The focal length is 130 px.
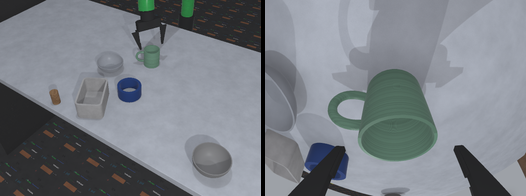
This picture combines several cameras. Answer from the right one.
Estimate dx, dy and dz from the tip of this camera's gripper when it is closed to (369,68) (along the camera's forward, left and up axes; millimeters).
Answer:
(51, 35, 78)

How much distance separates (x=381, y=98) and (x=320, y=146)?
0.696ft

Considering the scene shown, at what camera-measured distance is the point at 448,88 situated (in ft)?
0.579

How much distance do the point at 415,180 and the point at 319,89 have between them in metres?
0.413

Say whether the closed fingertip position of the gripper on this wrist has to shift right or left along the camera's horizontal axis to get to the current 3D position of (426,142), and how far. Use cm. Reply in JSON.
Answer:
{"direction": "right", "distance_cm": 2.9}

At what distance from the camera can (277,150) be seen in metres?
0.193

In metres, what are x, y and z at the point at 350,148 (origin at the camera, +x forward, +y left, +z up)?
(0.251, 0.094, -0.105)

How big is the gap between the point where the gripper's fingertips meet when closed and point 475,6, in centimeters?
17.5

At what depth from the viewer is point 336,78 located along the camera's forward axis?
157 millimetres

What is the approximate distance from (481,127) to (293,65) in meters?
0.353

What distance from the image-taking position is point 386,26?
125mm

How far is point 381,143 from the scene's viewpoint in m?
0.145

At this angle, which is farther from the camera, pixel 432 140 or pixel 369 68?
pixel 369 68

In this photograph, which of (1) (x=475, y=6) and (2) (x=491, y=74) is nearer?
(1) (x=475, y=6)

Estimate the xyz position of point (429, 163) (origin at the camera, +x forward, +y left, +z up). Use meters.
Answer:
(0.317, -0.091, -0.176)

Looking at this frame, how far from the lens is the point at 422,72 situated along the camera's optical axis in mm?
160

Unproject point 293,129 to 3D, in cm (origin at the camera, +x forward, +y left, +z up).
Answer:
(21.4, 21.2, -6.6)

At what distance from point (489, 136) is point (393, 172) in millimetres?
277

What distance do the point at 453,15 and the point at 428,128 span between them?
0.420 ft

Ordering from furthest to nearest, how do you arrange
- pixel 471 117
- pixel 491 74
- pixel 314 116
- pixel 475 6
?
pixel 471 117
pixel 314 116
pixel 491 74
pixel 475 6

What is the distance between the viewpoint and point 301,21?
0.109m

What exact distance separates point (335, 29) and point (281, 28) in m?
0.082

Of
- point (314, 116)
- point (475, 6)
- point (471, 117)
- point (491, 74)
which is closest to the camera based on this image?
point (475, 6)

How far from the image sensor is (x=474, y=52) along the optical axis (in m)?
0.145

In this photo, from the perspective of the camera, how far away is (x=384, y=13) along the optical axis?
0.117m
